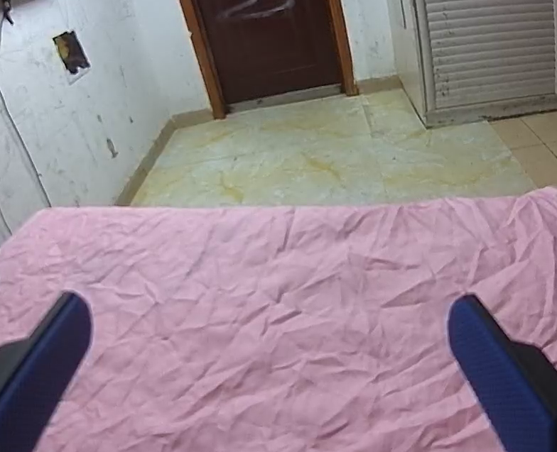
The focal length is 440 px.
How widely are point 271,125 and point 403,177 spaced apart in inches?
37.08

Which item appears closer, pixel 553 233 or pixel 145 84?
pixel 553 233

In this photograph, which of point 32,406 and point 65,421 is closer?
point 32,406

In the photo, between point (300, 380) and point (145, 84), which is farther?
point (145, 84)

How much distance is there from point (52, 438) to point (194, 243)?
20.2 cm

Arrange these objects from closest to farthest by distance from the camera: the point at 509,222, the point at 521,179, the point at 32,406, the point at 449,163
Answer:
the point at 32,406 < the point at 509,222 < the point at 521,179 < the point at 449,163

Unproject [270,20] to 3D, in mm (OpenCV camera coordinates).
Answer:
(-44, -1183, 2326)

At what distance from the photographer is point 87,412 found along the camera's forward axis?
0.810ft

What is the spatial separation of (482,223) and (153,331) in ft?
0.82

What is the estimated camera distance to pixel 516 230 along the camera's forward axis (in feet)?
0.92

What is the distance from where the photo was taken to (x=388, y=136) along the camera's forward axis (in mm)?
2016

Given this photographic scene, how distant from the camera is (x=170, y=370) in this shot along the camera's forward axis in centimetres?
26.9

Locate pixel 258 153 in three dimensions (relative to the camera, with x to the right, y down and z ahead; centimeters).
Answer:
(-10.1, -36.2, 216.6)

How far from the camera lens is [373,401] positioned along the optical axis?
8.68 inches

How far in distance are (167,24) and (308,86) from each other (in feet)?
3.08

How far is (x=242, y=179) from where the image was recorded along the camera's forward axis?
1.99 meters

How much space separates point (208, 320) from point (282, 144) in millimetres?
1949

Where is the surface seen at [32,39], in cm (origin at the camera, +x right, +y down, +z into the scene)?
(-93.9, -68.8, 135.9)

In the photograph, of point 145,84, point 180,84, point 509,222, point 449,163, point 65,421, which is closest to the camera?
point 65,421

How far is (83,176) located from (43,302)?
1.48m

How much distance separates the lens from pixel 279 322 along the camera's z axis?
0.939ft

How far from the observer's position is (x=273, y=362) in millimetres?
260

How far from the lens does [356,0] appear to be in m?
2.19
